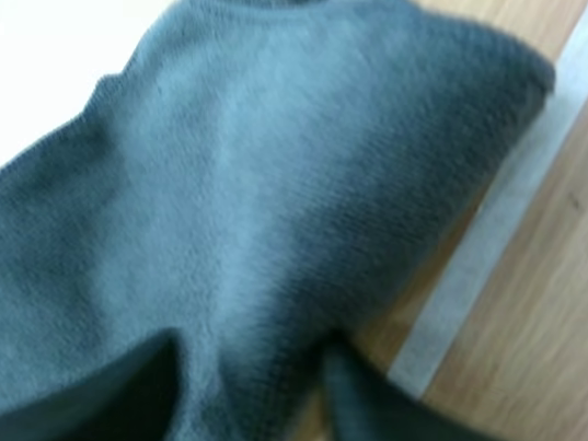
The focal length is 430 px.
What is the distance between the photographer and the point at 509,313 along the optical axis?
110 mm

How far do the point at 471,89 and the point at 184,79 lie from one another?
114 mm

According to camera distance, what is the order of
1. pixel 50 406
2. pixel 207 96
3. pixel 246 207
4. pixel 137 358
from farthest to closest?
pixel 207 96
pixel 246 207
pixel 137 358
pixel 50 406

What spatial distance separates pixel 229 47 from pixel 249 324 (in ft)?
0.337

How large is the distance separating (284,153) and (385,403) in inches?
2.40

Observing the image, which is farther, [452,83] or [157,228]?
[157,228]

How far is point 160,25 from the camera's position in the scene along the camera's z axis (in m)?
0.173

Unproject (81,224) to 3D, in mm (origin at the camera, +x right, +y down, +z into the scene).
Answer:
(-81, 2, 162)

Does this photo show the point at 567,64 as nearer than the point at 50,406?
No

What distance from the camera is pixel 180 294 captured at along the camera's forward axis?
139 millimetres

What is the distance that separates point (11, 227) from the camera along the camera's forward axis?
6.55 inches

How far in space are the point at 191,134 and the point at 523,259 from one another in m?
0.114

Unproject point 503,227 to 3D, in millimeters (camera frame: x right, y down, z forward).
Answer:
(58, 2, 116)

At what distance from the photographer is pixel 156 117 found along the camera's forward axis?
0.570ft

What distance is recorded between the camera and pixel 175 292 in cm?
14.0

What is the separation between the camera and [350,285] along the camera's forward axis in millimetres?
97

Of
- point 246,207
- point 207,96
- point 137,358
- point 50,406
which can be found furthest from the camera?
point 207,96

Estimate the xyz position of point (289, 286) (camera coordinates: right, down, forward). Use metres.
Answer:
(-0.001, 0.015, 0.096)

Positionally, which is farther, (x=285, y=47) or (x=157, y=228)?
(x=157, y=228)

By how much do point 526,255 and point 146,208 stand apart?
126mm

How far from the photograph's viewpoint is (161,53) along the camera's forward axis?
0.573ft

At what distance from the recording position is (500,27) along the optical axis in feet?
0.426

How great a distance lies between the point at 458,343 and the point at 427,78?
7.2 cm
